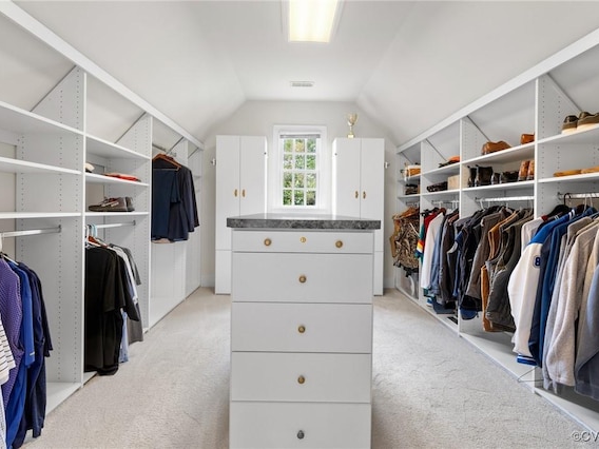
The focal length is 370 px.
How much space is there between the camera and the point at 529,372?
2575mm

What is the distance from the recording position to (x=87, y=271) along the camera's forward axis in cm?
257

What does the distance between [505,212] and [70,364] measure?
3.31 meters

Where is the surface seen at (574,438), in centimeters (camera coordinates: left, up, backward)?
(-139, -109, -189)

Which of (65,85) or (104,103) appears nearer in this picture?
(65,85)

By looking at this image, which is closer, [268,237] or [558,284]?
[268,237]

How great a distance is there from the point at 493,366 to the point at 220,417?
2.00m

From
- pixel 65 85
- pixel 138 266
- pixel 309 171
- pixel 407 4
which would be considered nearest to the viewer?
pixel 65 85

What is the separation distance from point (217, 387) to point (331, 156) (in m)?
3.73

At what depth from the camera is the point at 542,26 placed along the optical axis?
2.16 metres

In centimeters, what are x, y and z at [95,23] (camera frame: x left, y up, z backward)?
(122, 120, -223)

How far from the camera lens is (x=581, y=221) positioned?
6.60 ft

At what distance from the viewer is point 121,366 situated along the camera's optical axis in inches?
107

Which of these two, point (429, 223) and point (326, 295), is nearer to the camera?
point (326, 295)

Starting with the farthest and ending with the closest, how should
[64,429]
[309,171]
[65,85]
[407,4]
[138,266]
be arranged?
[309,171]
[138,266]
[407,4]
[65,85]
[64,429]

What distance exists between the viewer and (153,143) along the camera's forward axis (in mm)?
4355

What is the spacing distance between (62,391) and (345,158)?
383cm

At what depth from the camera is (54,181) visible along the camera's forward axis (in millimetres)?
2338

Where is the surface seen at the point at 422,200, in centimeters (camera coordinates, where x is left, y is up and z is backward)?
(-149, 29, -451)

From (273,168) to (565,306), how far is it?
4243 millimetres

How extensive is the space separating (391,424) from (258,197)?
3395 mm

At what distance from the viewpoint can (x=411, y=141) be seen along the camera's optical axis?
16.0 ft

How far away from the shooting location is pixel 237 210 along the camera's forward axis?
16.2ft
